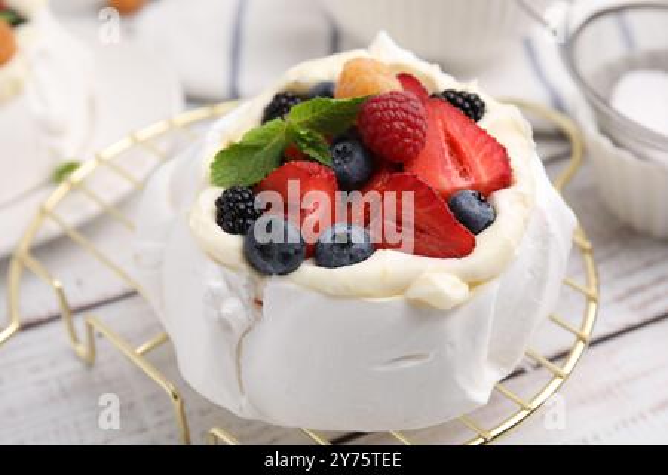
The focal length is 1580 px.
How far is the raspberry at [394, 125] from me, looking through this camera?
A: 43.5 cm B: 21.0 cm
A
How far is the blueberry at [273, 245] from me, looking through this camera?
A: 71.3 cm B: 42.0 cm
B
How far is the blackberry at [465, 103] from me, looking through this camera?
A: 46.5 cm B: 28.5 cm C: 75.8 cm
A
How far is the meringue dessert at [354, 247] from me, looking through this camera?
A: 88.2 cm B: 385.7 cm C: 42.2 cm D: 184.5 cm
C
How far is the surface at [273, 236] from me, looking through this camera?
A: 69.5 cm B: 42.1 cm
B
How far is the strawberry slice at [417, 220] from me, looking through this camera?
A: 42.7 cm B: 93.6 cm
A
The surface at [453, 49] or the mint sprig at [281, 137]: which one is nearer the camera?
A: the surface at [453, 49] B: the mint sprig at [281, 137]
B
